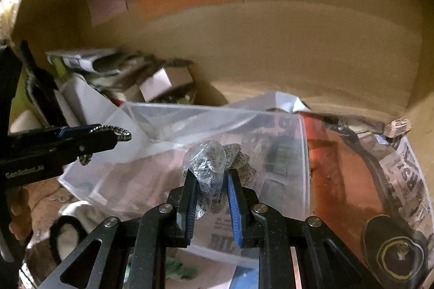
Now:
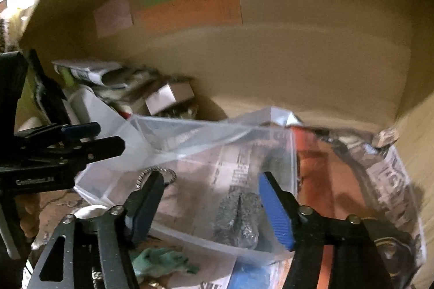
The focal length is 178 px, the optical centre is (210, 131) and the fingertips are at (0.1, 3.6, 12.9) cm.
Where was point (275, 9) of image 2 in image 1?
out of view
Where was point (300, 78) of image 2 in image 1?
[306, 60]
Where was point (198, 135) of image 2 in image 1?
[196, 122]
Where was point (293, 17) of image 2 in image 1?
out of view
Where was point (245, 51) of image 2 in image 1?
[246, 31]
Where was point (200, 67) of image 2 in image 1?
[198, 51]
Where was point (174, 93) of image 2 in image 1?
[170, 78]
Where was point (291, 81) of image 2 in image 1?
[297, 64]
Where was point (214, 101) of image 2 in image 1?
[214, 86]
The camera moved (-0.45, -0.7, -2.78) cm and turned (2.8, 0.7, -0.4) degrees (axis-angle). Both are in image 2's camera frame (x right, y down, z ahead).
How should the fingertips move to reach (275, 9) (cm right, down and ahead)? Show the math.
Same point in image 1: out of view, so can't triangulate
Depth ≈ 21.3 cm
Right of the camera ≈ 10.0 cm
Down from the camera ≈ -18.7 cm
Offset = (right, down, depth) − fingertips = (10.0, -18.7, 21.3) − (0.1, 3.6, 12.9) = (9.9, -22.3, 8.4) cm
Is that point where the fingertips would close? no
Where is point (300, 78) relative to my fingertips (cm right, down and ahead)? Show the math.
Same point in image 1: (306, 60)
Lens distortion: too large to triangulate
Depth ≈ 26.5 cm
Right of the camera ≈ 15.3 cm
Down from the camera ≈ -9.0 cm
Offset = (right, down, depth) − fingertips = (15.3, -9.0, 26.5) − (0.1, 3.6, 12.9) = (15.2, -12.6, 13.6) cm
Is that point where the fingertips would close? no
